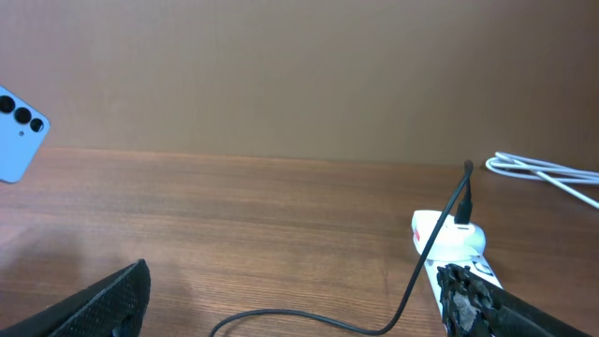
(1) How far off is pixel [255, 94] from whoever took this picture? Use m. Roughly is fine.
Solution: Maybe 0.60 meters.
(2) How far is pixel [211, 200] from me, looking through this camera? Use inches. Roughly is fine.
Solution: Looks like 19 inches.
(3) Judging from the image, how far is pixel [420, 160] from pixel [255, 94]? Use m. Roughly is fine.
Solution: Straight line: 0.36 meters.
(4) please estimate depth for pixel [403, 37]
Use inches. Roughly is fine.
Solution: The depth is 21 inches.
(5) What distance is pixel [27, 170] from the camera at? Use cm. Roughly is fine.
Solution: 59 centimeters, roughly.
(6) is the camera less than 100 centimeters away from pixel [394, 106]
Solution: yes
